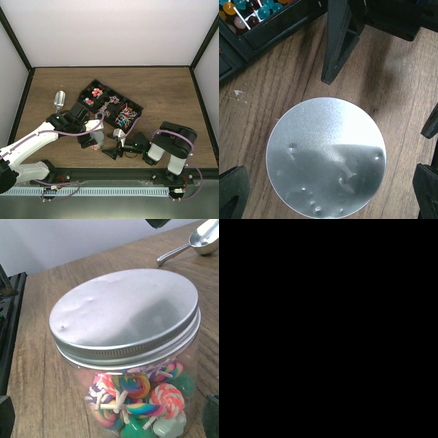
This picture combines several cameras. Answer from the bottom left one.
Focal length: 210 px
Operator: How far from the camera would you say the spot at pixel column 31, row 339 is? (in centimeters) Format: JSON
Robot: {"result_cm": 29.5}
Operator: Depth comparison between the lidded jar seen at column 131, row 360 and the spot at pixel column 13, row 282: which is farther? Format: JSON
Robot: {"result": "spot at pixel column 13, row 282"}
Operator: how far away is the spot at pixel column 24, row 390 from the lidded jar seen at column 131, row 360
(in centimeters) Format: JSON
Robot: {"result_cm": 17.2}
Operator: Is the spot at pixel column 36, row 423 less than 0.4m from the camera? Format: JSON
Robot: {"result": true}
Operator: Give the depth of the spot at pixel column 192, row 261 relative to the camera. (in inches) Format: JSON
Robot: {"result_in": 15.0}
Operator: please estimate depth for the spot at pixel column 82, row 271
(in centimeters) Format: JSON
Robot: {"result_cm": 47.7}
